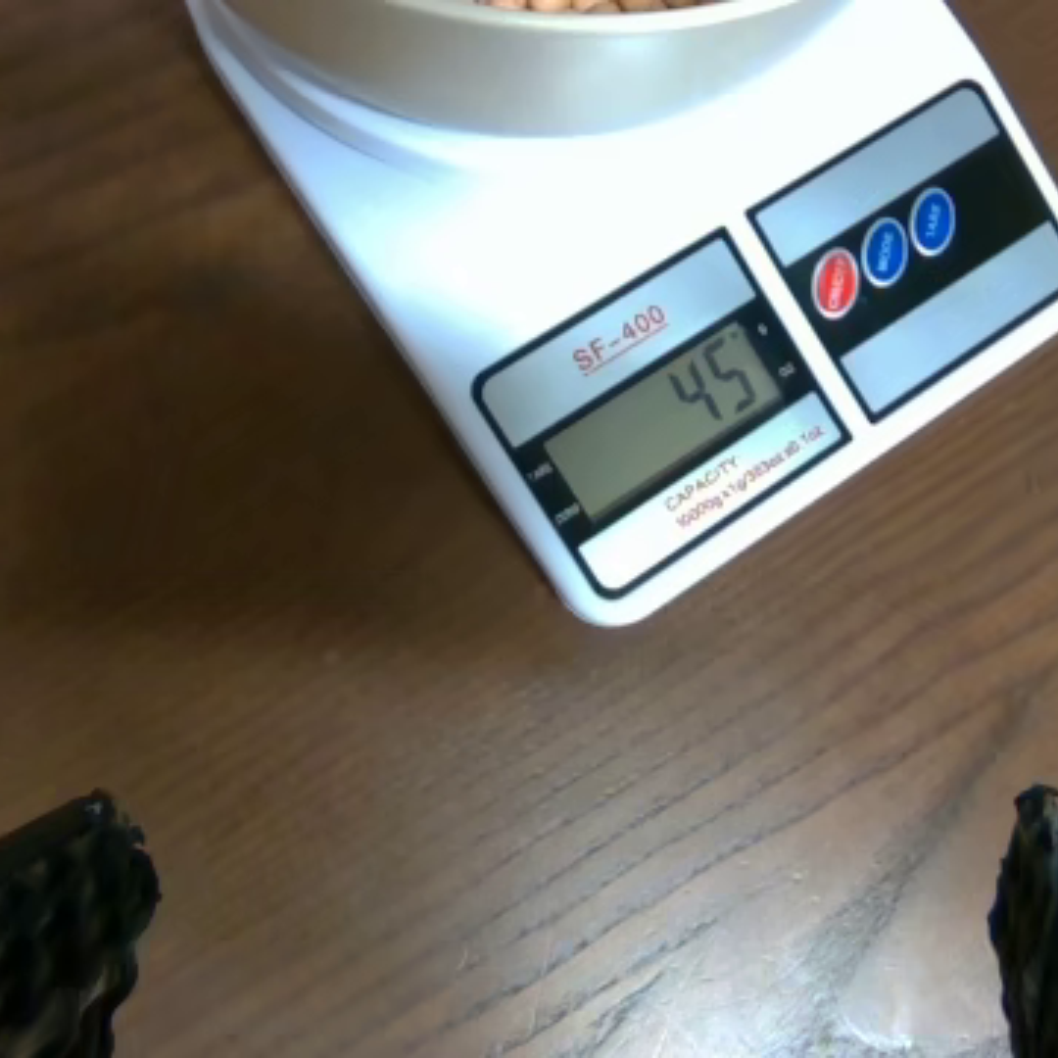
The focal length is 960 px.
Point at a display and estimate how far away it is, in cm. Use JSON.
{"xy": [674, 412], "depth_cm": 20.6}
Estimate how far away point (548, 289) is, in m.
0.201
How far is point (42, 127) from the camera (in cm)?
21.1
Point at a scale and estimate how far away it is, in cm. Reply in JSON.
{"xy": [700, 295], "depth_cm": 20.8}
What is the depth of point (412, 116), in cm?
16.4
